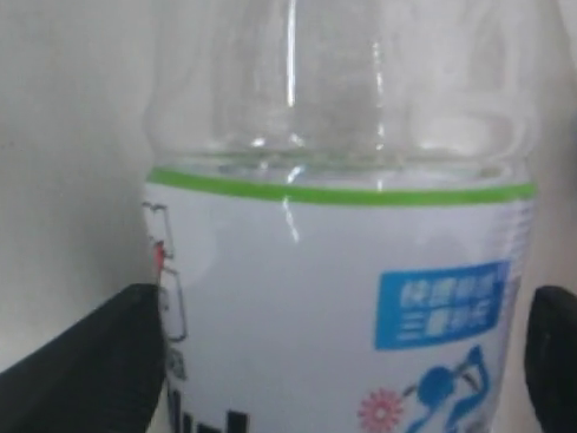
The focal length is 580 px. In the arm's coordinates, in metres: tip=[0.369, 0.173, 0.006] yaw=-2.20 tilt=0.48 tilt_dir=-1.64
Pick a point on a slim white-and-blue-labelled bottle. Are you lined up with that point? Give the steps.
Slim white-and-blue-labelled bottle: pixel (366, 276)
Going straight down, the gripper lands at: (352, 330)
Error right in the image ≈ -0.014 m, ignoring height (the point only appears right of the landing spot because of the viewpoint)
Error up in the image ≈ 0.022 m
Image right, in the arm's axes = (cos(yaw), sin(yaw)) = (cos(-2.20), sin(-2.20)) = (-0.589, -0.808)
Image up, in the arm's axes = (-sin(yaw), cos(yaw)) = (0.808, -0.589)
Move = error right · image right + error up · image up = -0.014 · (-0.589, -0.808) + 0.022 · (0.808, -0.589) = (0.026, -0.002) m
New position = tip + move = (0.369, 0.173) + (0.026, -0.002) = (0.395, 0.171) m
Distance to move = √(0.026² + (-0.002)²) = 0.026 m
Lined up (within 0.02 m)? 0.026 ≥ 0.02, so no
